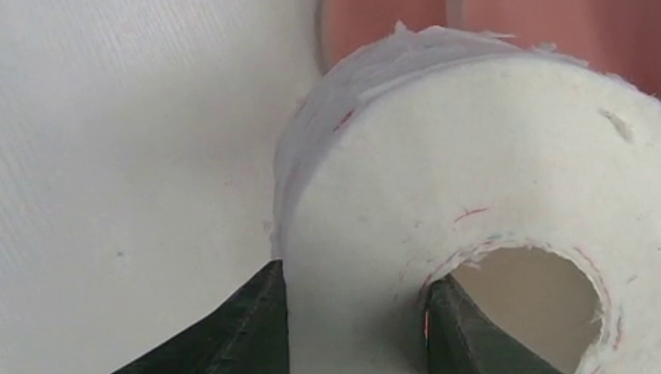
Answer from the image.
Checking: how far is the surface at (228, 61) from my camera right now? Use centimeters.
43.7 cm.
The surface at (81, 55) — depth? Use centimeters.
40.7 cm.
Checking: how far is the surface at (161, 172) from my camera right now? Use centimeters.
43.3 cm.
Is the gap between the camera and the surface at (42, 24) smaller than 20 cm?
No.
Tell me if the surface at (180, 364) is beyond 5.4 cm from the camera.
Yes.
